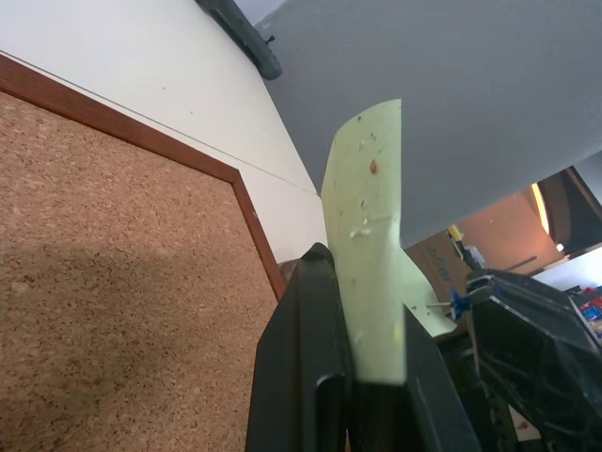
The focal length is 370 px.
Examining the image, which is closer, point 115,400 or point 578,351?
point 578,351

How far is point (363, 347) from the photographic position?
6.3 centimetres

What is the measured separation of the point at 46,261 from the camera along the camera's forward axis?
0.398ft

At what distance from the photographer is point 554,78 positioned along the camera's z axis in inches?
22.35

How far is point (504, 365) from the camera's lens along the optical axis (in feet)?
0.30

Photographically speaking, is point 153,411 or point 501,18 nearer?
point 153,411

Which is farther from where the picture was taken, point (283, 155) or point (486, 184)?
point (486, 184)

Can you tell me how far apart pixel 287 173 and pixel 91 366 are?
0.39 meters

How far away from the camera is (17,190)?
0.410 ft

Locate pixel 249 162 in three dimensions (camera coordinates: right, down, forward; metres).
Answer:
(-0.051, -0.068, 0.379)

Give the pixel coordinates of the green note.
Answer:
(369, 236)

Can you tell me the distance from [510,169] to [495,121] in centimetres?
8.3

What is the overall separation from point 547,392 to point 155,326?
0.13 metres

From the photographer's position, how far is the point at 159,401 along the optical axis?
13.3 centimetres

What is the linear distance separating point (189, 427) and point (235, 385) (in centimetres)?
3.6

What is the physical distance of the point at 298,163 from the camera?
577mm

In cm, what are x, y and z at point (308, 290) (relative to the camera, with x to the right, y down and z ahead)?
(0.2, 1.2, 7.0)

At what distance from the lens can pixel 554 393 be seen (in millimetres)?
87
